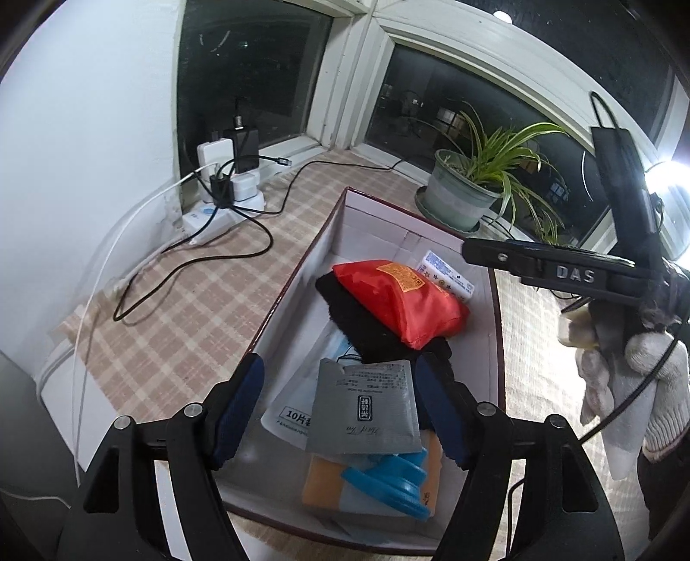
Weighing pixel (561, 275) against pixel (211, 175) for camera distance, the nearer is pixel (561, 275).
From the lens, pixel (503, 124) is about 41.5 cm away.
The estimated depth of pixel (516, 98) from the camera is 35.7 cm.
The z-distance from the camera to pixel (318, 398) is 17.0 cm.
